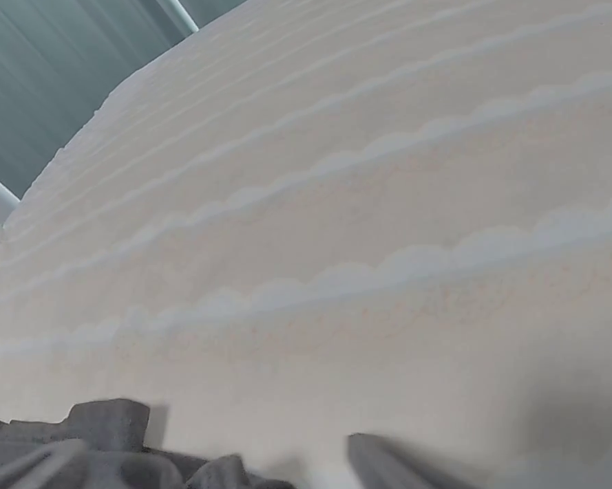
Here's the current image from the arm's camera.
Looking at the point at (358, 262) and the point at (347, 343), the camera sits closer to the point at (347, 343).
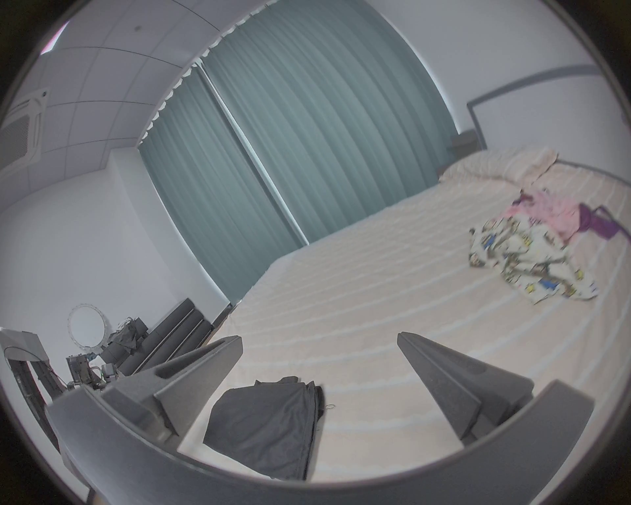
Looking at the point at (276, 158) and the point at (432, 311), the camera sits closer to the point at (432, 311).
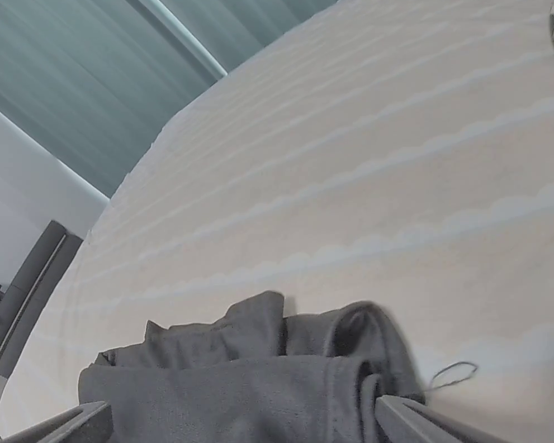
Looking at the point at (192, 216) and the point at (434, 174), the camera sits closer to the point at (434, 174).
